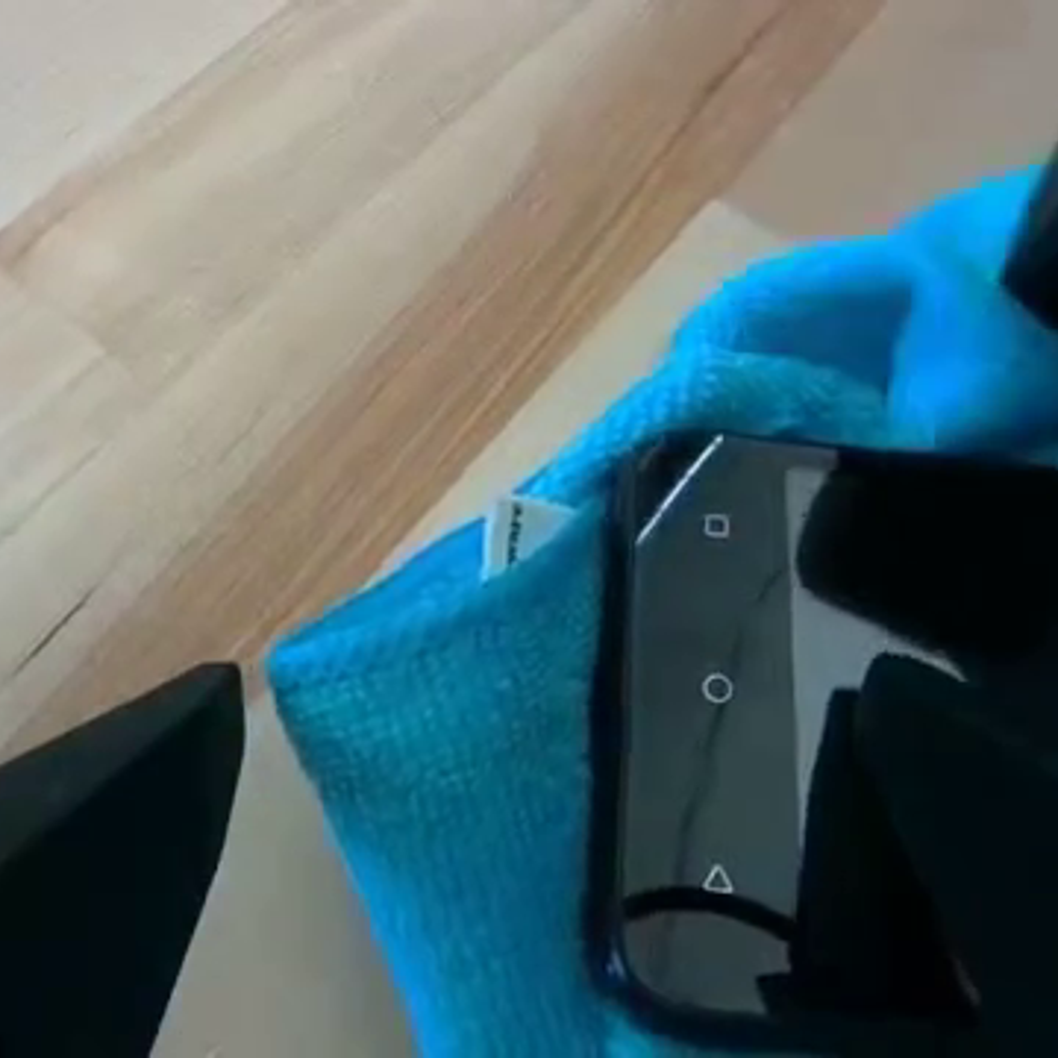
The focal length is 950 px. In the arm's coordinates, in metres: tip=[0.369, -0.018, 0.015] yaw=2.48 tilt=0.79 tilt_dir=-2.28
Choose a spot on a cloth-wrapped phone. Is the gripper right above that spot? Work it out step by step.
Cloth-wrapped phone: pixel (715, 736)
Where the gripper would land: (550, 725)
Offset right in the picture ≈ 0.020 m
Offset up in the picture ≈ -0.002 m
Picture right, in the arm's axes = (cos(yaw), sin(yaw)) = (cos(2.48), sin(2.48)) = (-0.789, 0.614)
Picture up, in the arm's axes = (-sin(yaw), cos(yaw)) = (-0.614, -0.789)
Move = offset right × picture right + offset up × picture up = 0.020 × (-0.789, 0.614) + (-0.002) × (-0.614, -0.789) = (-0.015, 0.014) m
New position = tip + move = (0.369, -0.018) + (-0.015, 0.014) = (0.354, -0.004) m
Distance to move = √((-0.015)² + 0.014²) = 0.021 m
Lined up (within 0.02 m)? 0.021 ≥ 0.02, so no
